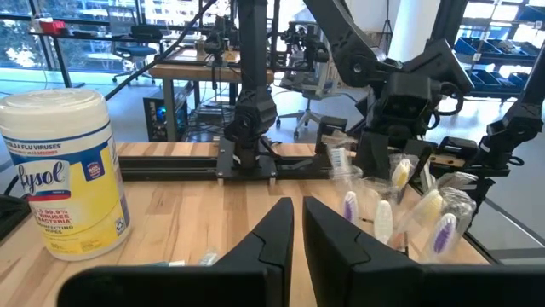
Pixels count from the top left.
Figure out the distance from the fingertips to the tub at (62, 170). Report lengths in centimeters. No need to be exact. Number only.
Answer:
32
